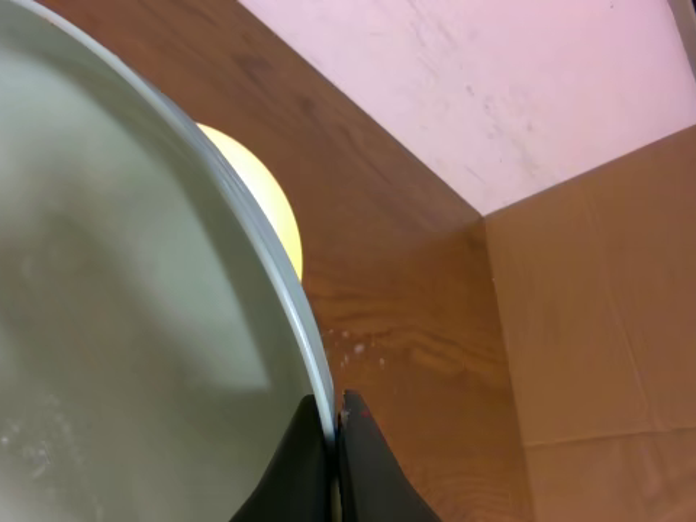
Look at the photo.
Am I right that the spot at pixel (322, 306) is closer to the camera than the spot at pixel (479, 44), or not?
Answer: yes
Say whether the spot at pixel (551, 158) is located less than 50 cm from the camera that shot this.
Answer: no
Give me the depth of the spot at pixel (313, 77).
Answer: Approximately 60.1 cm.
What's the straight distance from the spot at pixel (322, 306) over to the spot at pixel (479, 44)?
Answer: Just about 39.4 cm.
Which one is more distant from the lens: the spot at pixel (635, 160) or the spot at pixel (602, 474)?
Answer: The spot at pixel (635, 160) is deeper.
